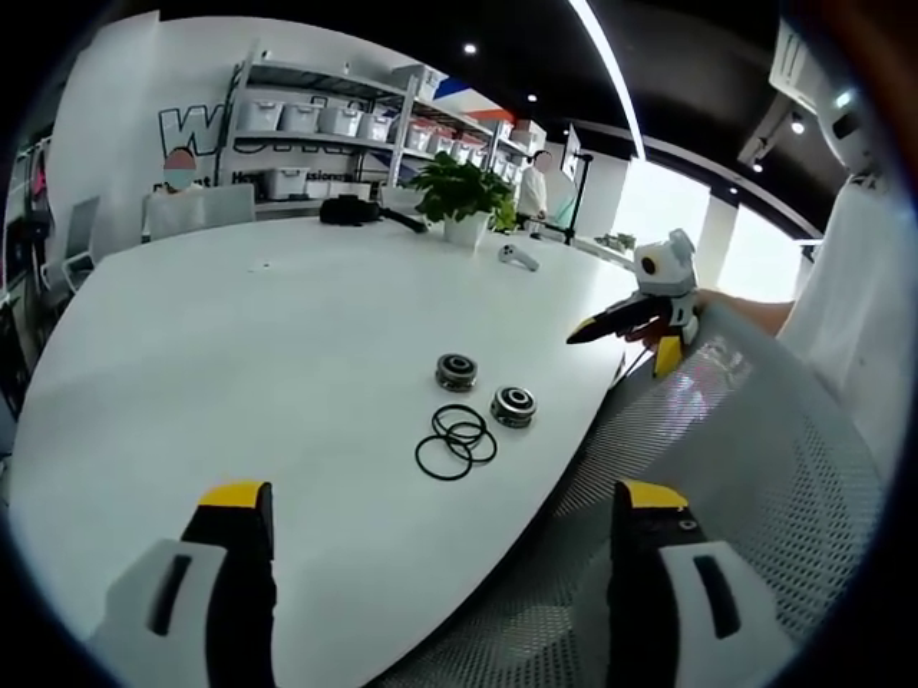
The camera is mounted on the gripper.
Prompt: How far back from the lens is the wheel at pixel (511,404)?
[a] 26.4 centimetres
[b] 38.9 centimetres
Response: a

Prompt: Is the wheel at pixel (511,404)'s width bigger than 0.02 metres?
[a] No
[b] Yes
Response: b

